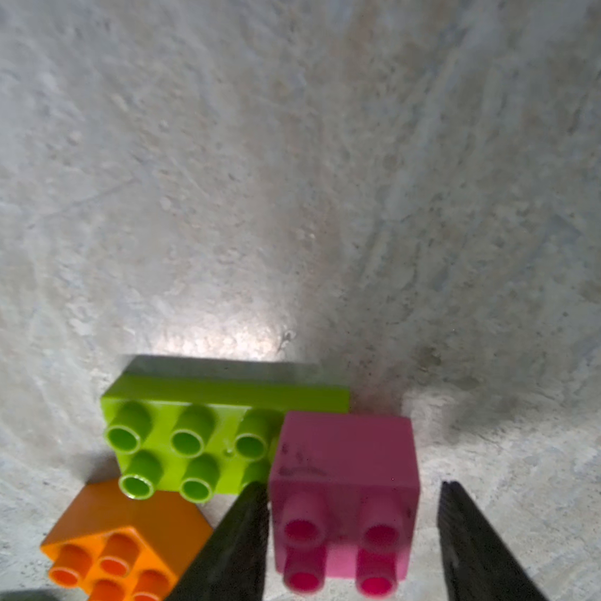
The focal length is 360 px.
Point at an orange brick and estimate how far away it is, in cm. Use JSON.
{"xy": [121, 546], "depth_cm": 9.9}
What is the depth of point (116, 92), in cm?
7.2
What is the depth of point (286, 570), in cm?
7.7
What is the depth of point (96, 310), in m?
0.093
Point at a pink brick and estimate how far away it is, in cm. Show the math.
Position in the image: (344, 486)
Opposite edges: (271, 501), (416, 509)
Span in the image = sqrt((416 - 271)^2 + (509 - 501)^2) = 145 px
True span: about 3.1 cm
Depth = focal length * true span / span in the image = 360 * 3.1 / 145 = 7.7 cm
